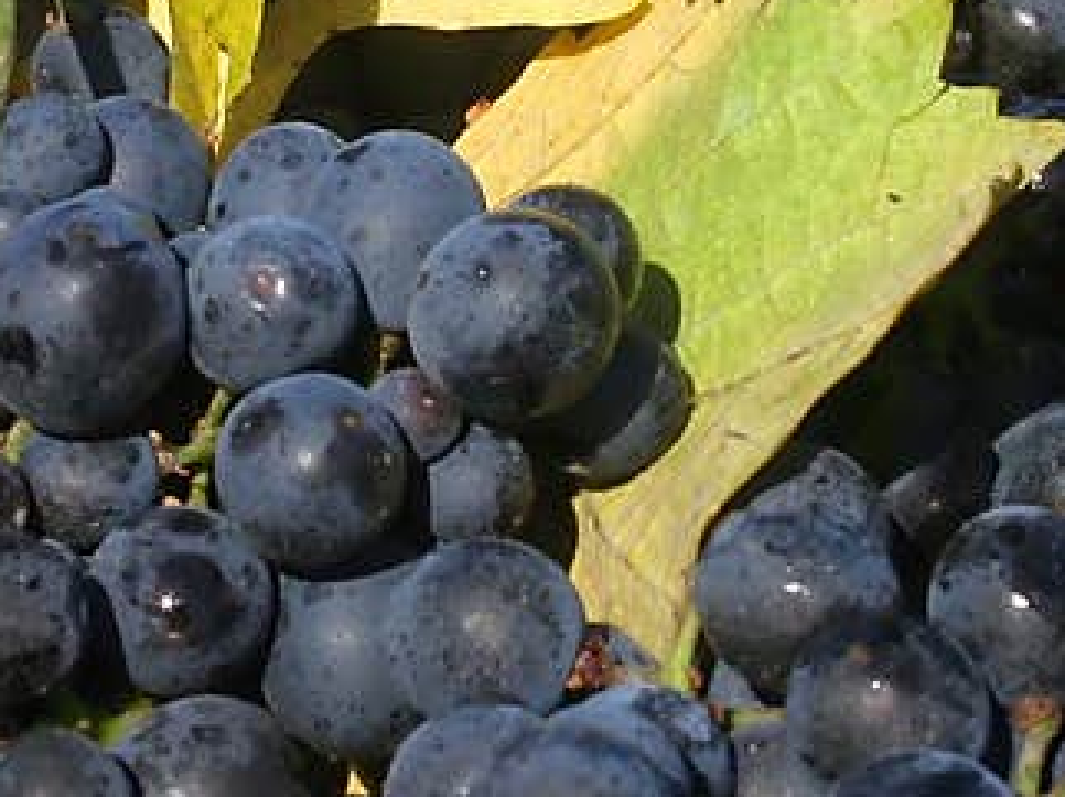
For this image, determine the depth of the green leaf @ (785, 243). Reply in plain English.
The camera is separated from the green leaf @ (785, 243) by 28.8 cm.

Depth reading at the grape @ (81, 315)? Reply in plain English.
The depth of the grape @ (81, 315) is 28.2 cm.

